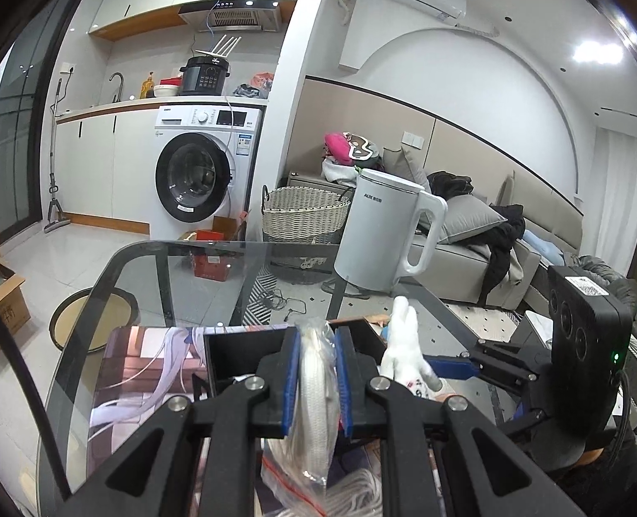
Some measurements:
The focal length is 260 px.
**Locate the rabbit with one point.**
column 403, row 345

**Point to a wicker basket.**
column 304, row 213

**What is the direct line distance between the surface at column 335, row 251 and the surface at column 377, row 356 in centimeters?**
41.7

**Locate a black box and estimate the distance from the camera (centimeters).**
column 246, row 354, 23.4 centimetres

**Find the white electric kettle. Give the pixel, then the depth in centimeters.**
column 382, row 229, 46.4 centimetres

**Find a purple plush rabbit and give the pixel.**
Not in the image.

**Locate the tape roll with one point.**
Not in view.

